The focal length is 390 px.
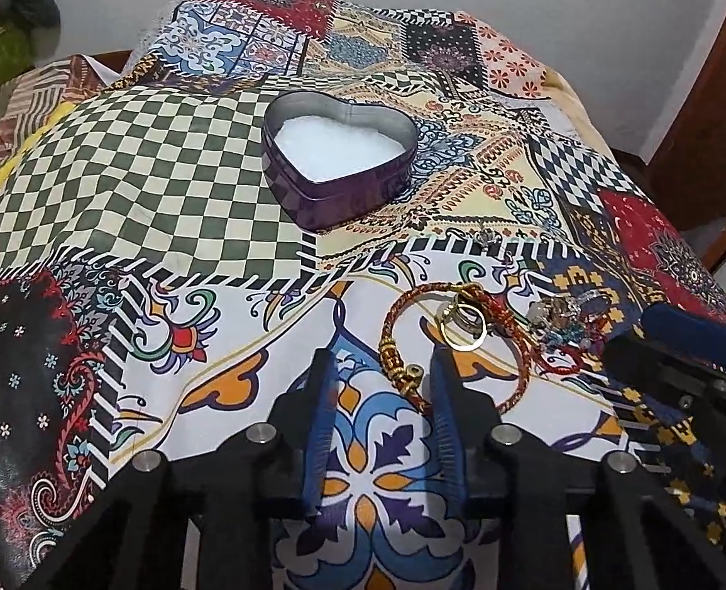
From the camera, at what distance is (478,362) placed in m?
0.139

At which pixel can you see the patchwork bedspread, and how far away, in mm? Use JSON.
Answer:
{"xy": [145, 185], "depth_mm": 202}

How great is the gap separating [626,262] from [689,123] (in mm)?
1984

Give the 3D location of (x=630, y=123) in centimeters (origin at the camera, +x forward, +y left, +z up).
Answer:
(157.0, -144.3, 90.4)

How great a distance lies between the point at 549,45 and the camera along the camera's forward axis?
4.054ft

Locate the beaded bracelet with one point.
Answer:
(394,326)

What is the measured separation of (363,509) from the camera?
93mm

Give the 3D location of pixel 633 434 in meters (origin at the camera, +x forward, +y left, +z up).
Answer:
(0.110, -0.098, -0.054)

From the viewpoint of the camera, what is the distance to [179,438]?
117mm

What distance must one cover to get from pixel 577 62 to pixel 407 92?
155.4 cm

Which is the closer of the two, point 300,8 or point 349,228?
point 349,228

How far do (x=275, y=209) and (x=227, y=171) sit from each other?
1.80 inches

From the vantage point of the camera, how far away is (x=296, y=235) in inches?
8.25

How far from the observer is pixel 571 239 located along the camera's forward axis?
0.221 meters

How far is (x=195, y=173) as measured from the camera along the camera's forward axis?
218mm

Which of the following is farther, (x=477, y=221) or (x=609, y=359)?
(x=477, y=221)

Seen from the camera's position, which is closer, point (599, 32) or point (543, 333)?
point (543, 333)

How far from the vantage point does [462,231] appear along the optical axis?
0.613 ft

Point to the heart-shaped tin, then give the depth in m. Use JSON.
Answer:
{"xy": [340, 161], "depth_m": 0.220}

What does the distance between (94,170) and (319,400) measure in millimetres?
203
